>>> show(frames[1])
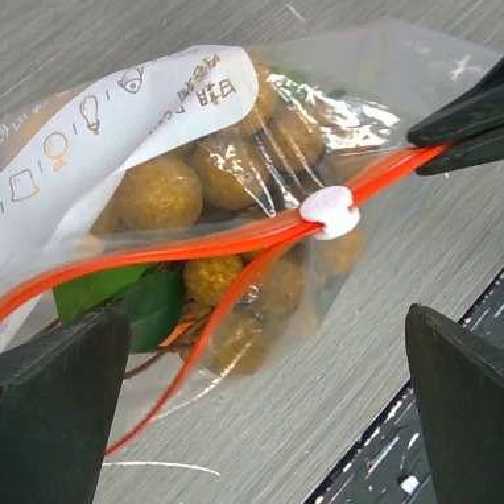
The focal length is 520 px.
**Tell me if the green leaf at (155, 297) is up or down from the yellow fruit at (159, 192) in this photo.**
down

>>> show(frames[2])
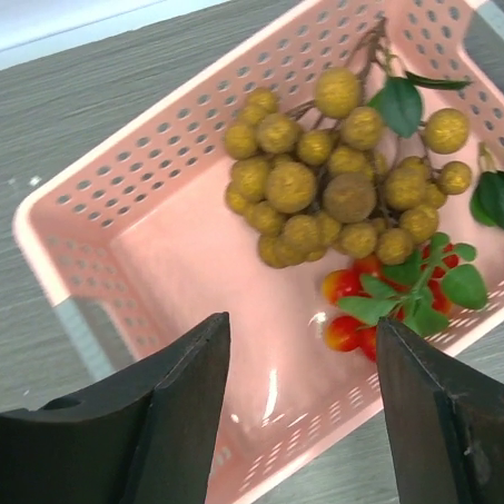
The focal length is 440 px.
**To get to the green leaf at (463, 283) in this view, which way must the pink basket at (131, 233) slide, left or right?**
right

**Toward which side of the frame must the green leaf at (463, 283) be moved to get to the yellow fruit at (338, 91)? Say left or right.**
left

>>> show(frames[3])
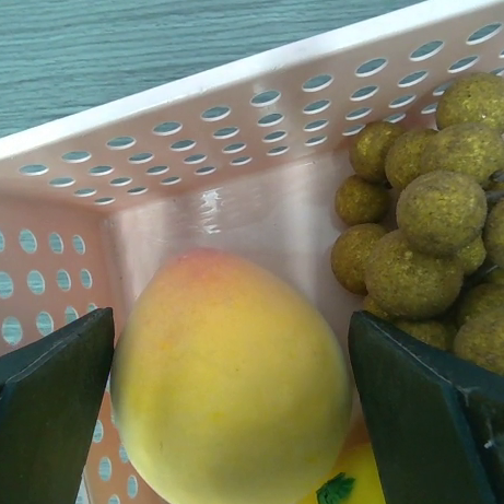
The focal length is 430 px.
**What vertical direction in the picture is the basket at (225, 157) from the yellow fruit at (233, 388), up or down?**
up

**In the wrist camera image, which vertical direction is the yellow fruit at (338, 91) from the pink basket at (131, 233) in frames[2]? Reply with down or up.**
up

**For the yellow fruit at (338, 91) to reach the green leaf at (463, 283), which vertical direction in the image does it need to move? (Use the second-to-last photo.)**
down

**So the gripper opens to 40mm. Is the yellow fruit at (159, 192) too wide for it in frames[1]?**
No.

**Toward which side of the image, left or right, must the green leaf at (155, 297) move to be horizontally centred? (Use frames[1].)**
right

